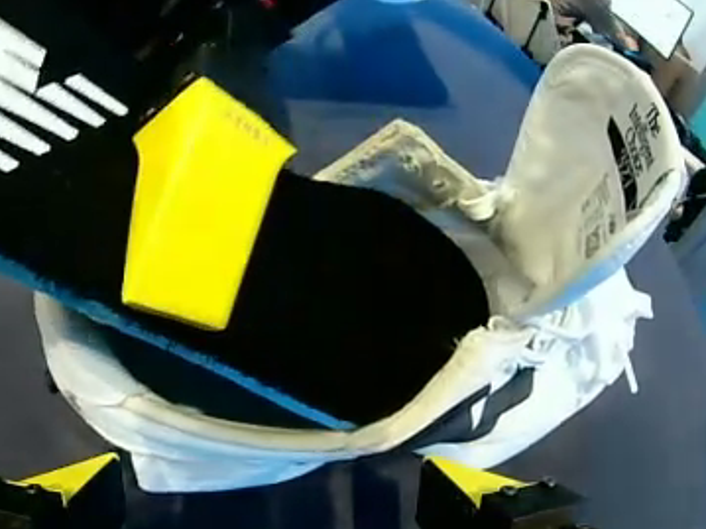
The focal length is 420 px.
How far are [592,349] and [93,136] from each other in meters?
0.196

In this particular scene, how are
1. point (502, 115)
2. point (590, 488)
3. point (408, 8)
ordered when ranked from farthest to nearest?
point (408, 8)
point (502, 115)
point (590, 488)

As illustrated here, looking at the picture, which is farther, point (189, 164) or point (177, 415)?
point (177, 415)

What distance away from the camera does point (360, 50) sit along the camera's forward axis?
399mm

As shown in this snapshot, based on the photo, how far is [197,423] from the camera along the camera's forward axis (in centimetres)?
9.7

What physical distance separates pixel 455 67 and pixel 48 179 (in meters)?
0.454

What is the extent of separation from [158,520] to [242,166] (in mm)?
164

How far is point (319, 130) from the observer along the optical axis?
0.304 m

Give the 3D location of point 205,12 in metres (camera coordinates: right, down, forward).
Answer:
(-0.035, -0.068, 0.090)

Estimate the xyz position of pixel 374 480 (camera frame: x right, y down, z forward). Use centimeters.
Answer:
(1.3, 10.0, 17.6)

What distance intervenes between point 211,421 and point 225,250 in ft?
0.188

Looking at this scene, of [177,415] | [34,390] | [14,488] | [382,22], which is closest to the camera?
[14,488]

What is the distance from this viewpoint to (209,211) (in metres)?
0.064

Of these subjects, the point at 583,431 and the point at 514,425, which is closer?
the point at 514,425

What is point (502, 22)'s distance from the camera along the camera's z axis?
1.707m

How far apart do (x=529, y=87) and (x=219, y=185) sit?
0.492 metres

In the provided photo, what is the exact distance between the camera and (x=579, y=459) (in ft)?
0.663

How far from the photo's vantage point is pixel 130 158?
0.209 feet

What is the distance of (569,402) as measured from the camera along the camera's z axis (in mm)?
171

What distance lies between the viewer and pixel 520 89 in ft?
1.413

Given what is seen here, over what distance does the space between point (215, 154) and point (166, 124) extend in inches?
0.43

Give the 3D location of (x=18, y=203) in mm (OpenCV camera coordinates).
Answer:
(-48, -10, 46)

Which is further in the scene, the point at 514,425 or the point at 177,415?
the point at 514,425
